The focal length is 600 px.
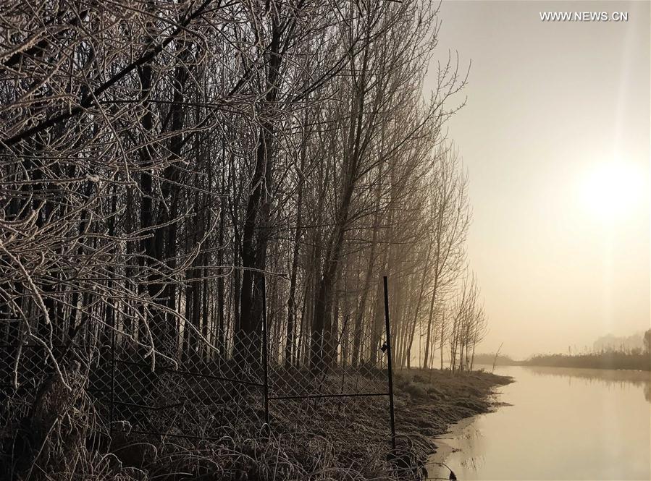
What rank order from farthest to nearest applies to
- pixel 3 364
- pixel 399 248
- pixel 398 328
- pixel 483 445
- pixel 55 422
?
pixel 398 328 > pixel 399 248 > pixel 483 445 > pixel 3 364 > pixel 55 422

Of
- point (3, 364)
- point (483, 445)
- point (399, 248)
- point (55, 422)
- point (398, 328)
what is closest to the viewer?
point (55, 422)

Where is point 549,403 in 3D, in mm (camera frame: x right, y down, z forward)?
(4832, 3534, 13062)

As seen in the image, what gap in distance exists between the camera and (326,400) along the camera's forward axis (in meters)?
6.88

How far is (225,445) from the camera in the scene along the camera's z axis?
440 cm

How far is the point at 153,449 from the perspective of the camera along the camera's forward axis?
427 centimetres

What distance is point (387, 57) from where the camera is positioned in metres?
8.40

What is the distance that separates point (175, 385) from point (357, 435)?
1.74m

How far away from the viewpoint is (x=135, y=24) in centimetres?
234

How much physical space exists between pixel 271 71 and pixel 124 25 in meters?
5.08

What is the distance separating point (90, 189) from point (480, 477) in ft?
19.3

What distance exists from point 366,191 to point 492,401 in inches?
293

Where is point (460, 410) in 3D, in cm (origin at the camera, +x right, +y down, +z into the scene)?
(246, 309, 1098)

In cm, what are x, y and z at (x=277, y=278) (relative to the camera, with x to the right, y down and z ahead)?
(-77, 61, 978)

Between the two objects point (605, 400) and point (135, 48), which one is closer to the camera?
point (135, 48)

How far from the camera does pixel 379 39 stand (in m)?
8.27

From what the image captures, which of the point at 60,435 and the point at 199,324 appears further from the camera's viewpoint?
the point at 199,324

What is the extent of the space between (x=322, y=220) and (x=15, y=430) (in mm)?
5213

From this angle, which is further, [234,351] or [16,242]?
[234,351]

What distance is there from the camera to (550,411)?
38.1ft

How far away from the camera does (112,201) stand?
347 inches

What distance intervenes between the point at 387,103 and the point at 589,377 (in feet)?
54.2

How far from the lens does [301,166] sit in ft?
29.2
